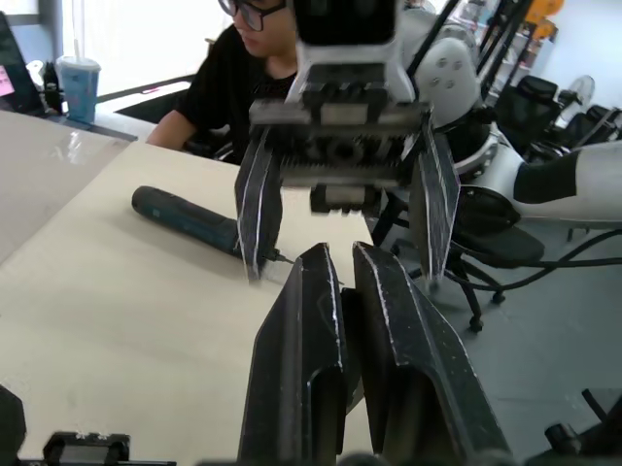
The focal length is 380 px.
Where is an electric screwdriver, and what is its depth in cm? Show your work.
Location: (156, 204)
Opposite edges: (184, 233), (196, 205)
Size in pixels = sqrt((196 - 184)^2 + (233 - 205)^2) = 30 px
True size ≈ 3.4 cm
Distance = focal length * true size / size in pixels = 380 * 3.4 / 30 = 43.1 cm
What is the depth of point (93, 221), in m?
0.42
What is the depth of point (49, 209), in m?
0.42
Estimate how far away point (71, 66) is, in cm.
93.4
